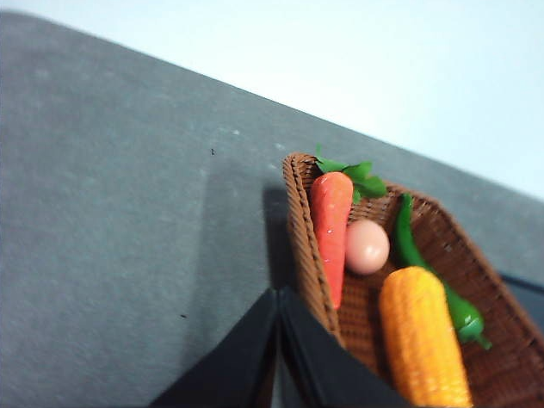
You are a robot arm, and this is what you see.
Between the pale egg at pixel <367, 247> and point <44, 59>, the nearer to the camera turns out to be the pale egg at pixel <367, 247>.
Seen from the camera, the corn at pixel <424, 339> lies at a depth of 25.3 cm.
The real-world distance between point <526, 356> and point <225, 289> is approximately 22.8 cm.
In the comparison between the brown wicker basket at pixel <299, 223> and the carrot at pixel <331, 223>, the closer to the camera is the brown wicker basket.
Between point <475, 225> and point <526, 356>, the one more in the foreground is point <526, 356>.
The estimated depth of the green pepper at pixel <463, 314> from the camera is 30.7 cm.
